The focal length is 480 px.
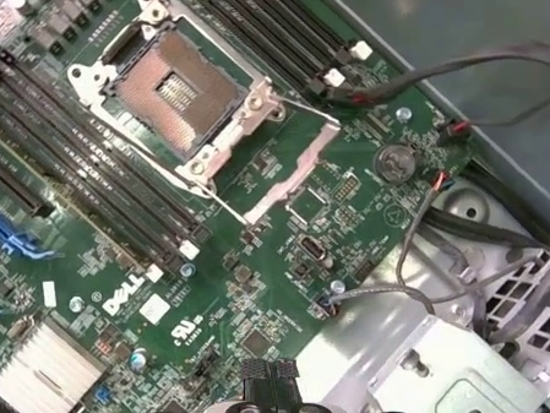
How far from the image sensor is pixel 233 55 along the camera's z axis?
10.32 inches

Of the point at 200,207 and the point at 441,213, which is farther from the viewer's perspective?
the point at 441,213

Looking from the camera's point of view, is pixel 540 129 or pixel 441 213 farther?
pixel 441 213

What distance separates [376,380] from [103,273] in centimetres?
15.0

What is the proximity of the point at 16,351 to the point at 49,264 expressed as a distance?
5.0 centimetres

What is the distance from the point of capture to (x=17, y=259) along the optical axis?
249 millimetres

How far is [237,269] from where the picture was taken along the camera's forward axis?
10.22 inches

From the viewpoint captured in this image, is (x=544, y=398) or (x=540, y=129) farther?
(x=540, y=129)

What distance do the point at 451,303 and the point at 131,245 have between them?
184mm

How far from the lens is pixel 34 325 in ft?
0.809

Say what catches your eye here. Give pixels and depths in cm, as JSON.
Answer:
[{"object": "motherboard", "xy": [223, 259], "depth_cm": 25.9}]

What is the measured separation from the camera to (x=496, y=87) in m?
0.227

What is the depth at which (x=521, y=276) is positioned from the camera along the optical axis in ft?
0.888

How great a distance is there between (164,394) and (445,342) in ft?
0.492

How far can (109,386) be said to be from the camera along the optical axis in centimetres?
25.0

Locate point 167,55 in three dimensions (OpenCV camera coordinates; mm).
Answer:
(-58, -81, 259)

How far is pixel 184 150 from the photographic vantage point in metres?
0.256

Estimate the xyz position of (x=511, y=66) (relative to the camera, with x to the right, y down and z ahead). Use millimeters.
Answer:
(98, -58, 208)
